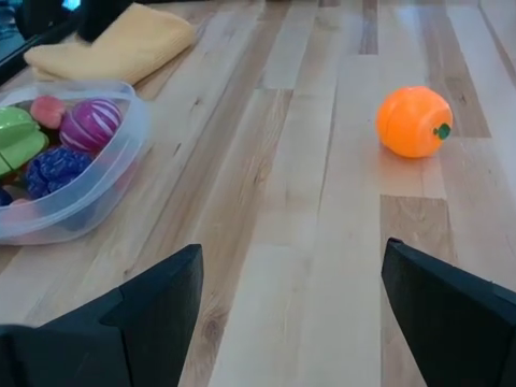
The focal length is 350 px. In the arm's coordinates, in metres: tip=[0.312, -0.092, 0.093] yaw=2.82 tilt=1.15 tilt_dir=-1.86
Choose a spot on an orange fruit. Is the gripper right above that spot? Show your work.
Orange fruit: at (414, 122)
Going straight down, the gripper lands at: (291, 380)
Offset right in the image ~ 0.102 m
Offset up in the image ~ 0.163 m
Image right, in the arm's axes = (cos(yaw), sin(yaw)) = (cos(2.82), sin(2.82)) = (-0.949, 0.316)
Image up, in the arm's axes = (-sin(yaw), cos(yaw)) = (-0.316, -0.949)
Move = offset right * image right + offset up * image up = 0.102 * (-0.949, 0.316) + 0.163 * (-0.316, -0.949) = (-0.148, -0.122) m
Goal = tip + move = (0.312, -0.092) + (-0.148, -0.122) = (0.164, -0.214) m
Length of the move = sqrt((-0.148)**2 + (-0.122)**2) = 0.192 m
Lined up (within 0.02 m)? 0.192 >= 0.02, so no
